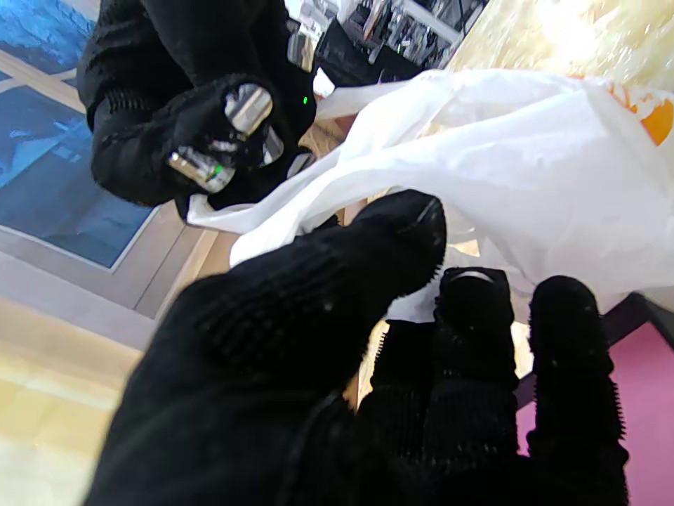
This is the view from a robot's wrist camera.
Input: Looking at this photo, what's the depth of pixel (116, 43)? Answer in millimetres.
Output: 152 mm
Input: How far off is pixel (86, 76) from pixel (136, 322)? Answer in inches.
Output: 11.5 in
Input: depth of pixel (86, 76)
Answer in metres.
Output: 0.154 m
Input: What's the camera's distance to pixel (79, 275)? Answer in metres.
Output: 0.396 m
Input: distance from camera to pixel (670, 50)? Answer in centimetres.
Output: 26.2 cm
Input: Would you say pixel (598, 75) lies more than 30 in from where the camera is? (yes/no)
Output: no
